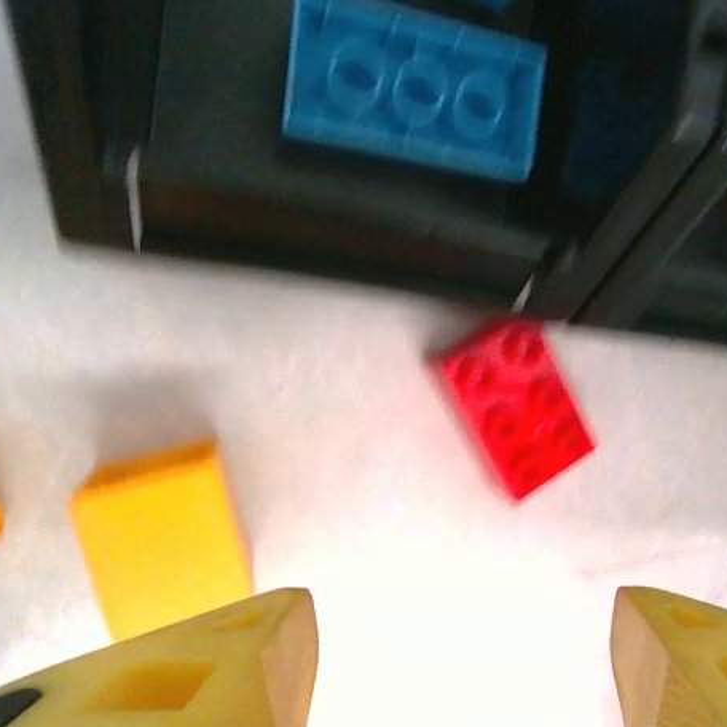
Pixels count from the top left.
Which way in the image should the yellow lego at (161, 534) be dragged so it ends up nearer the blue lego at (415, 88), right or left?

right

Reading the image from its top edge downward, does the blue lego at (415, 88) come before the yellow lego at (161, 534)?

yes

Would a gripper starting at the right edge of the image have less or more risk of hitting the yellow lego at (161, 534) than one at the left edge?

less

